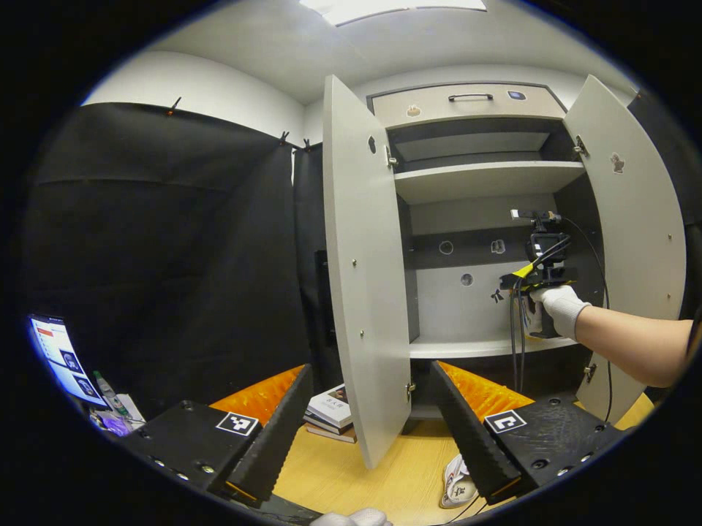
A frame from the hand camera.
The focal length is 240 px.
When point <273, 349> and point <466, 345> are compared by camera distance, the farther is point <273, 349>.
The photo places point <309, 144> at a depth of 112.1 cm.
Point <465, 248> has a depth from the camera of 66.5 cm.
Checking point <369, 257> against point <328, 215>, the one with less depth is point <328, 215>.
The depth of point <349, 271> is 26.6 cm.
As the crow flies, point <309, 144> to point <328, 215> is 112.4 cm.
